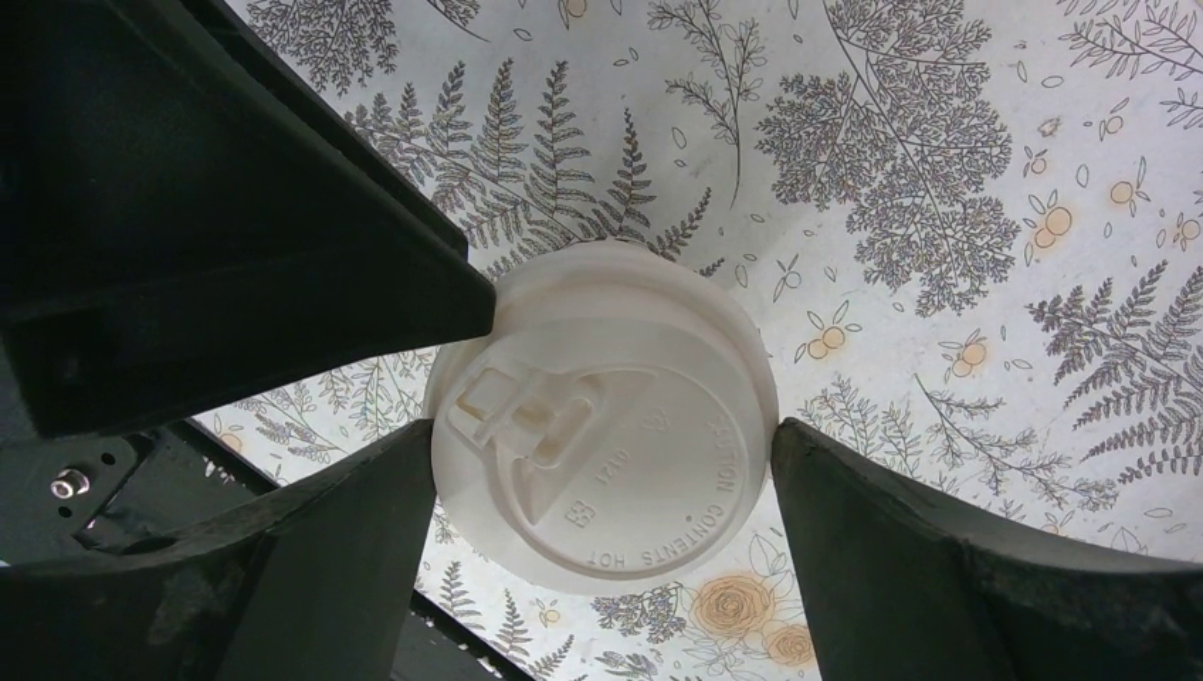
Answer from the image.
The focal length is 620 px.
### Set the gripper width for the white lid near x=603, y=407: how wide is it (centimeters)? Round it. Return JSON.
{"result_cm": 7}

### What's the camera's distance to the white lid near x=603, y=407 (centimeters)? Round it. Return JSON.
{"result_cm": 14}

